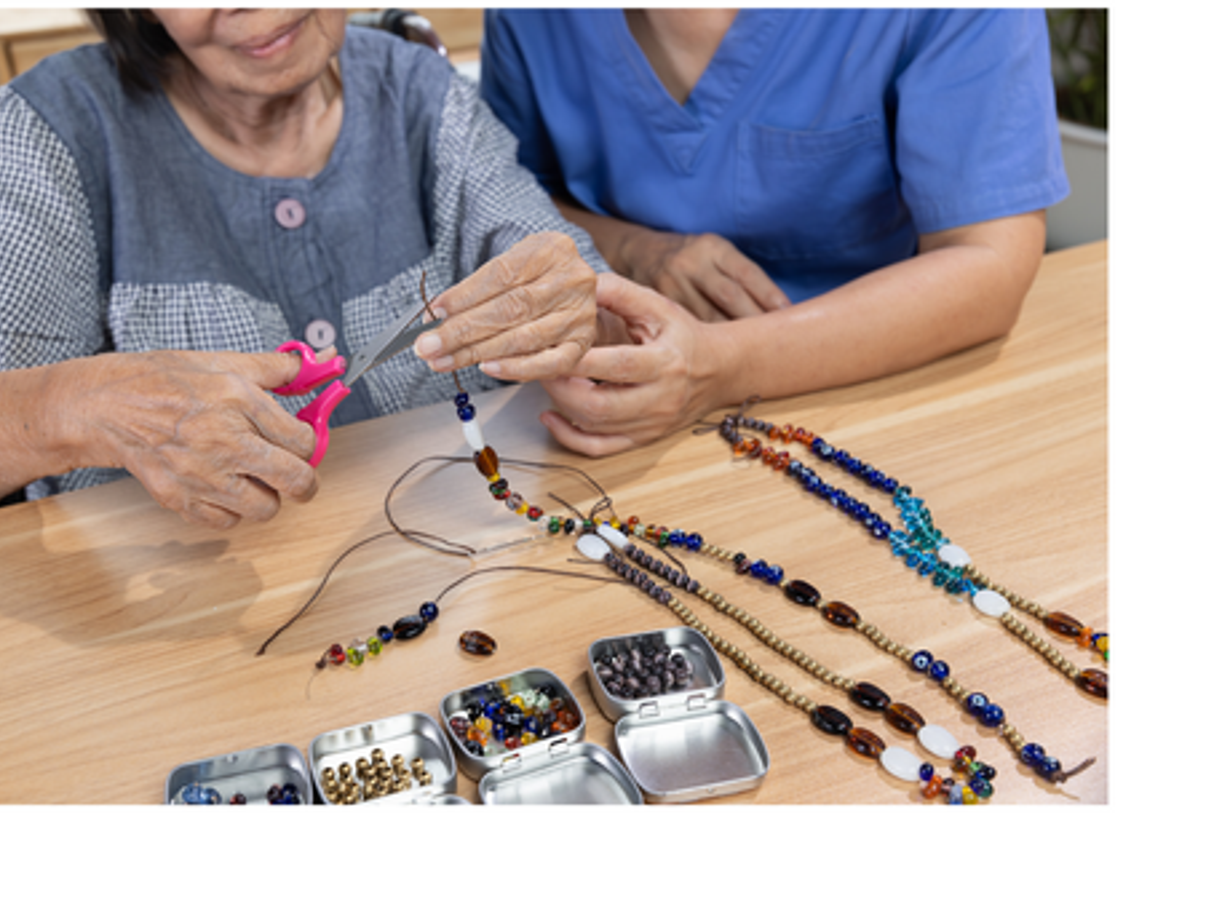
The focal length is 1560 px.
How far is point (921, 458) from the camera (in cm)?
102.7
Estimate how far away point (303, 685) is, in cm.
85.0
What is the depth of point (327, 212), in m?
1.185
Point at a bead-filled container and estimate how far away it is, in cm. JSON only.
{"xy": [530, 744], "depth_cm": 79.4}
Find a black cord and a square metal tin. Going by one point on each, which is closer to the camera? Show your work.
Black cord: at (437, 538), depth ≈ 96.3 cm
Square metal tin: at (680, 723), depth ≈ 82.3 cm
Depths: 82.3 < 96.3
Answer: square metal tin
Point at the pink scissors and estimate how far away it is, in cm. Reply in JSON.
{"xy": [348, 370], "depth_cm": 100.7}
